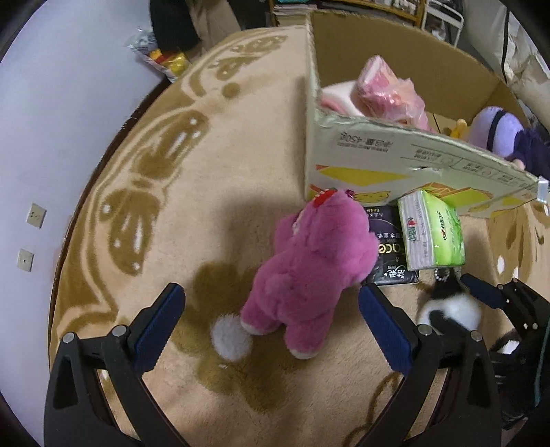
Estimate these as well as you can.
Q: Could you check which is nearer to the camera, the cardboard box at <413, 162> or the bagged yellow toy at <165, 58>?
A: cardboard box
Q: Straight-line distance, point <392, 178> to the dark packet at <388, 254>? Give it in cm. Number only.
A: 6.0
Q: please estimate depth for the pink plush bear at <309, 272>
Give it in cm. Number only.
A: 12.0
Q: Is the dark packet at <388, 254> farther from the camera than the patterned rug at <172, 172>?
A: No.
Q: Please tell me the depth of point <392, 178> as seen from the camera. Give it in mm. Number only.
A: 112
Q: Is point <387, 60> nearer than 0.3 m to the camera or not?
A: Yes.
